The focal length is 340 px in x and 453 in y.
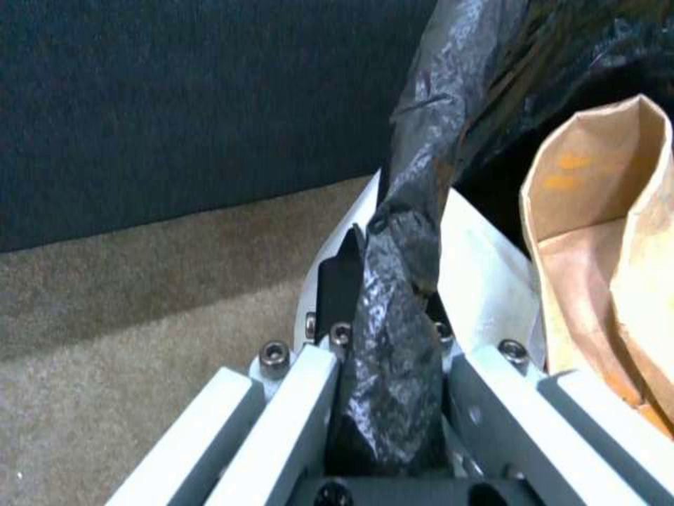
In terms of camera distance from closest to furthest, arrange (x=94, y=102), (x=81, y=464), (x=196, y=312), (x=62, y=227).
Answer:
(x=94, y=102) < (x=62, y=227) < (x=81, y=464) < (x=196, y=312)

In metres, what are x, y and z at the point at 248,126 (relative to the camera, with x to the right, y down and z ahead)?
(-0.054, -0.058, 0.213)

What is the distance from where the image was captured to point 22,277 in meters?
0.379

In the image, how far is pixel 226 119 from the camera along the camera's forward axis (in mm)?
204

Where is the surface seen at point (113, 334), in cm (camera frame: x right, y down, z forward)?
(-24.8, 7.1, 38.2)

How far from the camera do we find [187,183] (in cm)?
22.8

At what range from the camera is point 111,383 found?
36.5 centimetres

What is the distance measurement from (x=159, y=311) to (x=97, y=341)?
6.5 cm

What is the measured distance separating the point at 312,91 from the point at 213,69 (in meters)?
0.060

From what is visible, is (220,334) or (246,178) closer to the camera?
(246,178)

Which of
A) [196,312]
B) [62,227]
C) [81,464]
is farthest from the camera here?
[196,312]

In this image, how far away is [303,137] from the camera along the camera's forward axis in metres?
0.238

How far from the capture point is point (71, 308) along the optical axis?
0.381m

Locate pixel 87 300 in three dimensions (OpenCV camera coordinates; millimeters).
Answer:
(-281, 43, 388)

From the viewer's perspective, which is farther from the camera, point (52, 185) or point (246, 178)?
point (246, 178)

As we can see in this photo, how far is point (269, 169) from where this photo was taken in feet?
0.817

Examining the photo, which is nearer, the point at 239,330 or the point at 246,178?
the point at 246,178

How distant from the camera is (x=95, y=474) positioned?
335mm

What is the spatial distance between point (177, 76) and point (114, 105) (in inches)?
1.33

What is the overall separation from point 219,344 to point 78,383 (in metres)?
0.142

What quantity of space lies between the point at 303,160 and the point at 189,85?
0.308 feet

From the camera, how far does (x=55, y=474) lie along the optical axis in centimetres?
32.8

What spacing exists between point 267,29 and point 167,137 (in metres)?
0.076
